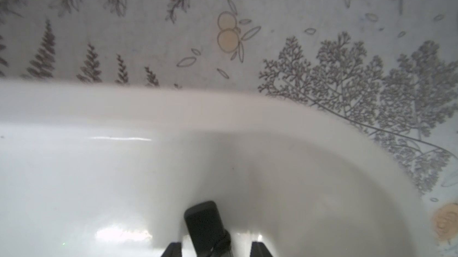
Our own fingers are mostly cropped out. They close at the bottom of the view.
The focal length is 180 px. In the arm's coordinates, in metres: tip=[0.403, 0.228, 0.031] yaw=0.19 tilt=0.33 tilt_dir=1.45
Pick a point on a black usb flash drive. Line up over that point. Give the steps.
Black usb flash drive: at (210, 247)
Spot straight below the gripper: (216, 251)
Offset right in the picture ~ -0.004 m
Offset up in the picture ~ 0.002 m
Picture right, in the arm's axes = (cos(yaw), sin(yaw)) = (cos(0.19), sin(0.19)) = (0.982, 0.189)
Picture up, in the arm's axes = (-sin(yaw), cos(yaw)) = (-0.189, 0.982)
Move = offset right * picture right + offset up * picture up = -0.004 * (0.982, 0.189) + 0.002 * (-0.189, 0.982) = (-0.004, 0.001) m
Goal = tip + move = (0.403, 0.228) + (-0.004, 0.001) = (0.399, 0.229) m
Distance to move = sqrt((-0.004)**2 + 0.001**2) = 0.004 m
Lined up already (within 0.02 m)? 0.004 < 0.02, so yes
